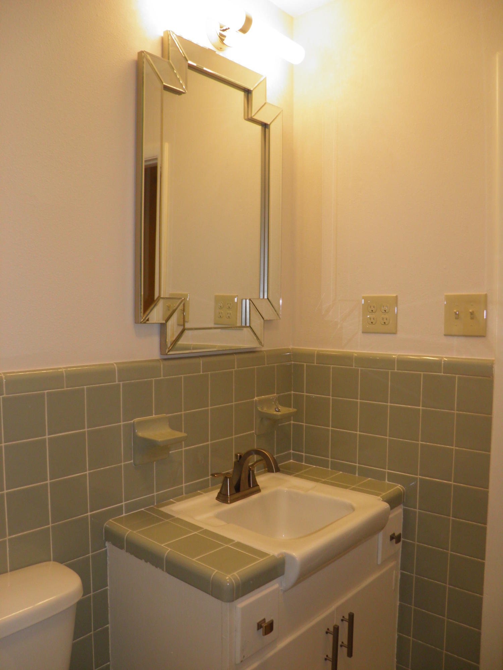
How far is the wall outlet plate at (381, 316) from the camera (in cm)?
178.4
